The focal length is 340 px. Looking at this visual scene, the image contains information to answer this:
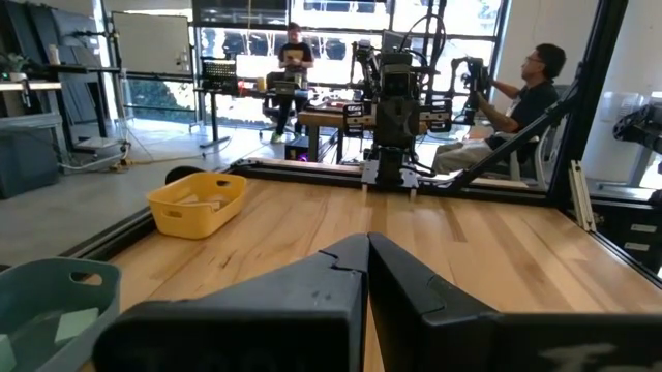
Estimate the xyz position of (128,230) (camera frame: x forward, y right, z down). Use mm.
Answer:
(480, -297, 60)

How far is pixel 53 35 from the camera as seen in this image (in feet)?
10.484

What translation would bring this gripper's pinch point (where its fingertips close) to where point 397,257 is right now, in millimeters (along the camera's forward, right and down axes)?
(-25, 6, -2)

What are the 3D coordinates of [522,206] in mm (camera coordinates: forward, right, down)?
(720, 407, 36)

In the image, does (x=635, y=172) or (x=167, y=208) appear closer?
(x=167, y=208)

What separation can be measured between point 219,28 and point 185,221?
4631mm

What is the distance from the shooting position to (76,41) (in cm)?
337.9

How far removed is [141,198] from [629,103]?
4.541m

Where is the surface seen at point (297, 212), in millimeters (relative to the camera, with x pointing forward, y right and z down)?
(617, -68, 42)

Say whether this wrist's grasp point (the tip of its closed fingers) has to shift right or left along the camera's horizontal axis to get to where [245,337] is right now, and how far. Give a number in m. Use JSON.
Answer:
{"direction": "left", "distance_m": 0.019}

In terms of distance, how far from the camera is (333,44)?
431.3 cm

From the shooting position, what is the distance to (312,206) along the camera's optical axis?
65.5cm

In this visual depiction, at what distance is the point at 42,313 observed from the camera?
0.320 m

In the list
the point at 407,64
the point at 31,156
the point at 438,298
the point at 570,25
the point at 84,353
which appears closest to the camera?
the point at 438,298

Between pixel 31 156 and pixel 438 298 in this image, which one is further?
pixel 31 156

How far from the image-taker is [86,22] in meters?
3.499

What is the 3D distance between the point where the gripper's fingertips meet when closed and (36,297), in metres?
0.370

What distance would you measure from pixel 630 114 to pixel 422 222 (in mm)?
3783

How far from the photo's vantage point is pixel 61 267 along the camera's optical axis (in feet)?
1.062

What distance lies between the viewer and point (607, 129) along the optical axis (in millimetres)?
3313

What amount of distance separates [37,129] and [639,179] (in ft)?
17.920

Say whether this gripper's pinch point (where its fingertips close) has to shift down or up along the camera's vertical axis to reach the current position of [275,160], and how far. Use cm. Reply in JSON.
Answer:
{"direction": "up", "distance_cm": 9.6}

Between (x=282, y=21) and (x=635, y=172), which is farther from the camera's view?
(x=282, y=21)

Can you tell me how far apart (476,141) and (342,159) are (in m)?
1.193

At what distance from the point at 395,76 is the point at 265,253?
14.25 inches

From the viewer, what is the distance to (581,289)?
0.435 meters

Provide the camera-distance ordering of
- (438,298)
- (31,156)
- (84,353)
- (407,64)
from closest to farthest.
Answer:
(438,298), (84,353), (407,64), (31,156)
